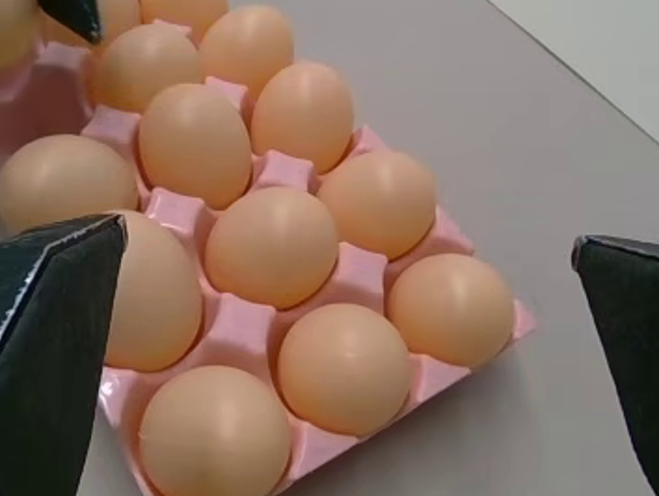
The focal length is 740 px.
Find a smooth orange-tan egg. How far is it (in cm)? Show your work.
Location: (213, 435)
Opposite edges: (138, 439), (291, 439)
Apparent span = 291 − 138 = 153 px
True span ≈ 4.2 cm
Depth = focal length × true span / apparent span = 740 × 4.2 / 153 = 20.3 cm
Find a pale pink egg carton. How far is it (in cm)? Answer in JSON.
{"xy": [36, 99], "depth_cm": 28.0}
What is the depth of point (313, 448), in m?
0.202
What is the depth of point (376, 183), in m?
0.258
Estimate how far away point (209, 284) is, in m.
0.239
